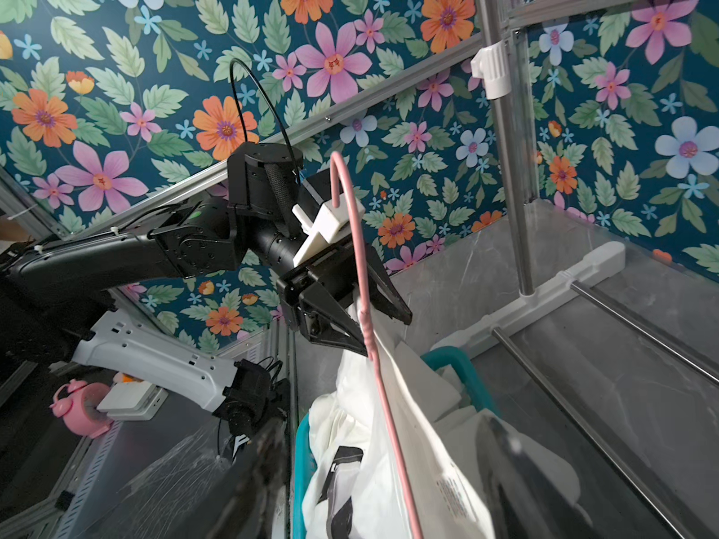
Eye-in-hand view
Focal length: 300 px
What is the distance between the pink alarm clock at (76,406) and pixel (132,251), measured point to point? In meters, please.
0.692
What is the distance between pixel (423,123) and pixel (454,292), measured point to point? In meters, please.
0.374
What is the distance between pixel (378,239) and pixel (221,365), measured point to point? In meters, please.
0.482
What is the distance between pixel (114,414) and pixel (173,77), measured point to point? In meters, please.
0.768
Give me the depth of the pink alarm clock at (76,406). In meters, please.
0.773
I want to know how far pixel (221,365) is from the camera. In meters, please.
0.499
